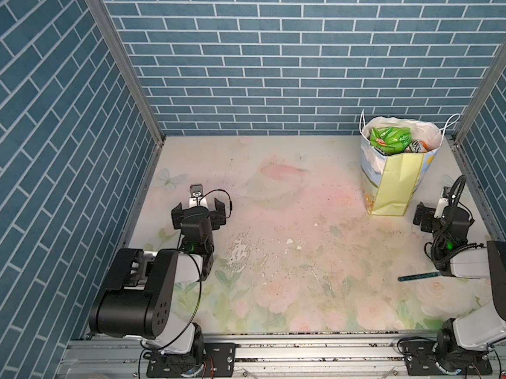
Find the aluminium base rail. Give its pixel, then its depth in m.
(364, 362), 0.763 m
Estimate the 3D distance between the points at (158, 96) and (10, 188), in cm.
60.7
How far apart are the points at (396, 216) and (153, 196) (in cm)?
82.0
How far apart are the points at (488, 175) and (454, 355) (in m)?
0.647
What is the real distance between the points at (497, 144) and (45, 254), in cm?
131.1
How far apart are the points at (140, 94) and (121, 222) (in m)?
0.448
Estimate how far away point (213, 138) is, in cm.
127.5
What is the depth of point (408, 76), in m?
1.078
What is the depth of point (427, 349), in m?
0.758
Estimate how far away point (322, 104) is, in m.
1.167
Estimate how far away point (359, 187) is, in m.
1.086
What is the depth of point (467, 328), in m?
0.619
